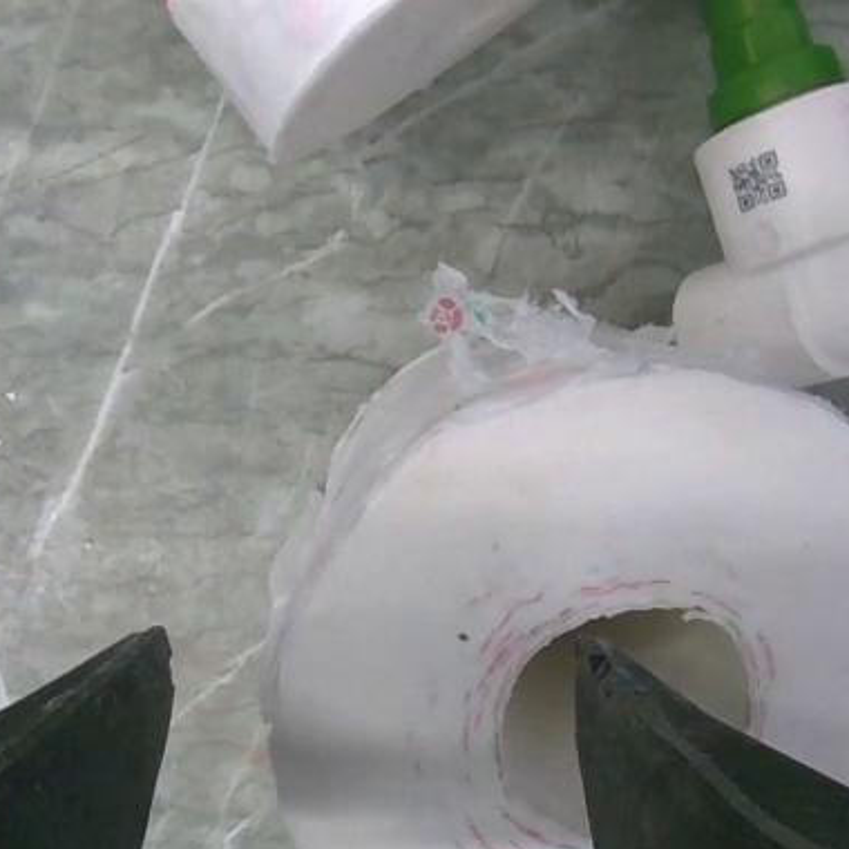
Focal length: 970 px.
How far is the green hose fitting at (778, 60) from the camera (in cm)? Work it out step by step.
True size ≈ 2.4 cm
Edges: (715, 65), (837, 56)
Size in pixels = √((837 − 715)² + (65 − 56)²) = 122 px
Distance from the camera = focal length × true size ÷ size in pixels = 970 × 2.4 ÷ 122 = 19.1 cm
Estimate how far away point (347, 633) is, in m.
0.15
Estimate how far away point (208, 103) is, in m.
0.23
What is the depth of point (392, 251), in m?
0.24
